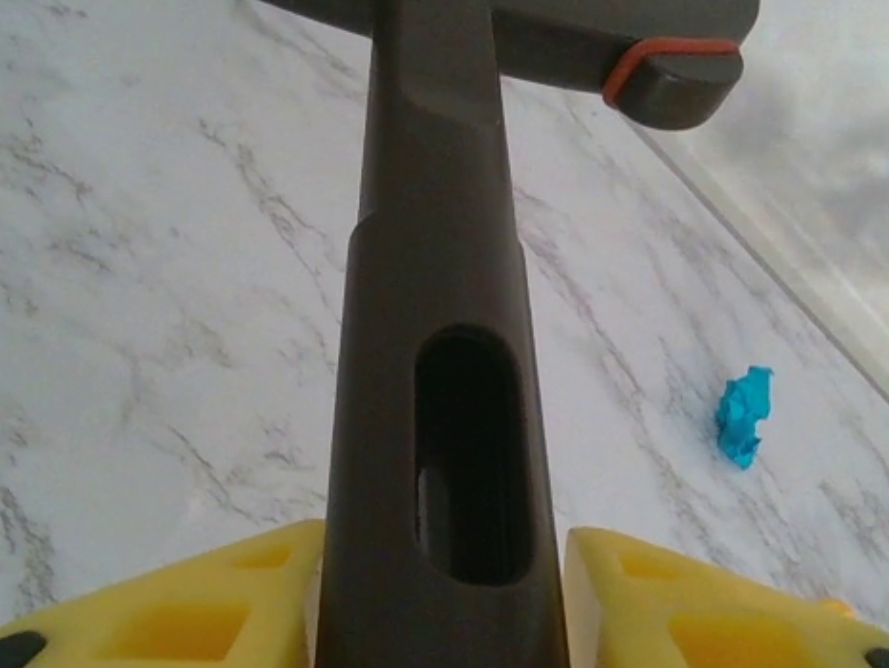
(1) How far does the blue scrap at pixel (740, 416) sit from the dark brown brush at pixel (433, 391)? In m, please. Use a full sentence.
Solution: Between the dark brown brush at pixel (433, 391) and the blue scrap at pixel (740, 416), the distance is 0.389 meters.
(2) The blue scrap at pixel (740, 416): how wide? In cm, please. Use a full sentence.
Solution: The span of the blue scrap at pixel (740, 416) from edge to edge is 2.7 centimeters.
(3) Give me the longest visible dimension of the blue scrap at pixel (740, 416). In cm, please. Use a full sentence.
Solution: The length of the blue scrap at pixel (740, 416) is about 5.8 centimeters.
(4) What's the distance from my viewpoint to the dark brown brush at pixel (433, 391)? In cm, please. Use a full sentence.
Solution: The distance between the lens and the dark brown brush at pixel (433, 391) is 8.7 centimeters.
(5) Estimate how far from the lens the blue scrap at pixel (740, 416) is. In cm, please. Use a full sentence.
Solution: Measured from the camera, the blue scrap at pixel (740, 416) is 43.4 centimeters away.
